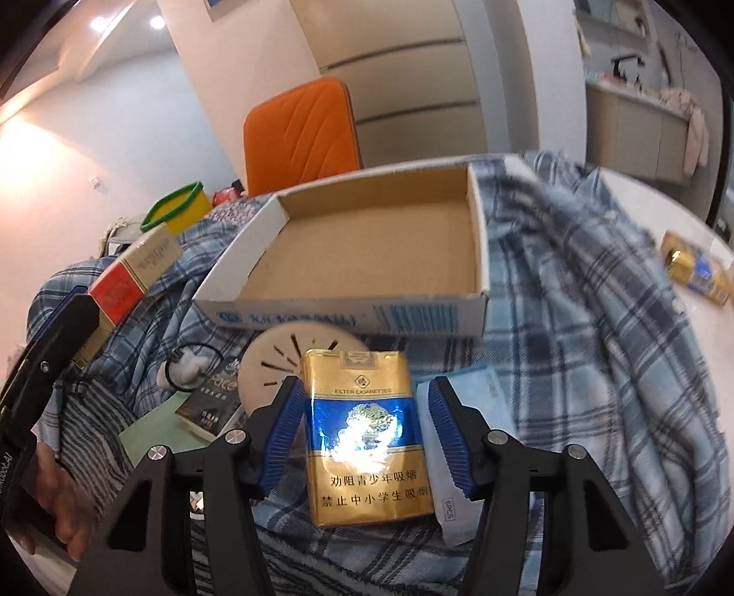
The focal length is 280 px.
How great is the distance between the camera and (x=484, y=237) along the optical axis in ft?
0.541

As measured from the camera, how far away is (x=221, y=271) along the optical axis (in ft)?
0.832

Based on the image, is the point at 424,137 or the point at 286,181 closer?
the point at 286,181

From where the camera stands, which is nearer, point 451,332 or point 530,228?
point 451,332

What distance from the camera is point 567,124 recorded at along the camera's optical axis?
71.4 centimetres

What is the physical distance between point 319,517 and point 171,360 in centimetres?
18.6

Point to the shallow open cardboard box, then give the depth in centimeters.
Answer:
(362, 239), 27.1 centimeters

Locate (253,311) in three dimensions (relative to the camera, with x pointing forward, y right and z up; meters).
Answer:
(0.199, -0.084, -0.002)

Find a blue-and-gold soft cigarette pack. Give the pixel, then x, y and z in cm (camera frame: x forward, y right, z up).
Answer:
(367,431), at (11.5, 0.0, -5.3)

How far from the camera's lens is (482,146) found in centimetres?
84.5

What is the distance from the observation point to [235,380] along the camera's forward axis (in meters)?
0.165

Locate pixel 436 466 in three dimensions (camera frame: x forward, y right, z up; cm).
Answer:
(10.5, 2.9, -6.7)

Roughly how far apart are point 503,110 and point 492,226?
141.9 cm

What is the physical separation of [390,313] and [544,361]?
97mm

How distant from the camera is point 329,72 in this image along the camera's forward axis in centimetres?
71.2

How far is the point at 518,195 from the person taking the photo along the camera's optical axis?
0.223 meters

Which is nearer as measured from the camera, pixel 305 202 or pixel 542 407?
pixel 542 407

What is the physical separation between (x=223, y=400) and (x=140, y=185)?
9.784ft

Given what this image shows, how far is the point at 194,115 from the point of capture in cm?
213.5
